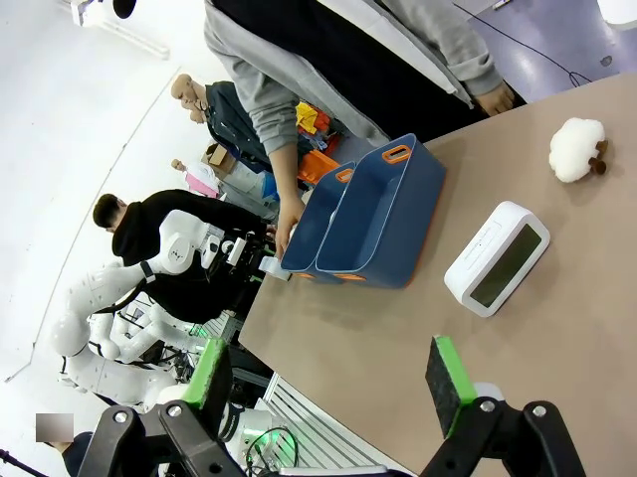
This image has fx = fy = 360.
The distance from the camera to point column 426, row 312 comes out to fifty-two centimetres.
In terms of distance to the camera, between point column 295, row 74 and point column 598, row 128 the larger belongs to point column 295, row 74.
From the lens, point column 491, row 236 is about thirty-eight centimetres away.
The direct distance between point column 598, row 128 and point column 134, row 61 works out to five hundred sixty-six centimetres.
